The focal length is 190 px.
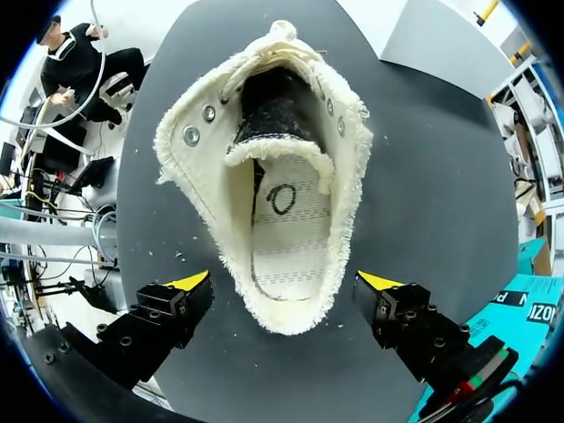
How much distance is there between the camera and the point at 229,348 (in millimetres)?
151

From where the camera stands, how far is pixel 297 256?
14.8cm

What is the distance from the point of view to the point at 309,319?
0.111 meters

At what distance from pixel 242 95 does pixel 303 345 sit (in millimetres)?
216

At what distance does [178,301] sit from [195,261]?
9.5cm

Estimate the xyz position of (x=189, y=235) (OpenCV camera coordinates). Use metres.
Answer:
(-0.086, 0.022, 0.163)

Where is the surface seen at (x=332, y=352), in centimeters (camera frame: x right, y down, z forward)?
(4.9, 14.0, 14.7)

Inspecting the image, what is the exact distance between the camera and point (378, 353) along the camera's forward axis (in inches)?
5.69

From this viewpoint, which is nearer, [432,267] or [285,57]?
[285,57]

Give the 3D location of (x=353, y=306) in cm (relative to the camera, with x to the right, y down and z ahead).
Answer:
(6.5, 8.7, 15.2)

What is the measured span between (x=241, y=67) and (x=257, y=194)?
0.098 m

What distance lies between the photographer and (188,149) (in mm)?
83

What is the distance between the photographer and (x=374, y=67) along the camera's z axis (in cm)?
17.8

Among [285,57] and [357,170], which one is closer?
[357,170]

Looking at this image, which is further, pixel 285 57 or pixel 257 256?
pixel 257 256

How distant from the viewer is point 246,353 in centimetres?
15.0

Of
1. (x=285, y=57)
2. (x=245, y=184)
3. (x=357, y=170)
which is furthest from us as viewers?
(x=245, y=184)

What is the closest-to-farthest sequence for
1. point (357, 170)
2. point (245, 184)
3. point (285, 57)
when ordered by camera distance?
1. point (357, 170)
2. point (285, 57)
3. point (245, 184)

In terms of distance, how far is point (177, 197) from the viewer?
0.547 ft

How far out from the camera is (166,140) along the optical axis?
7.1 centimetres

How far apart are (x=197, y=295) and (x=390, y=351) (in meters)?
0.205

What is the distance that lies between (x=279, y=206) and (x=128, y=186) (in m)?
0.182

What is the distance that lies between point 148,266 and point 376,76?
1.136 feet
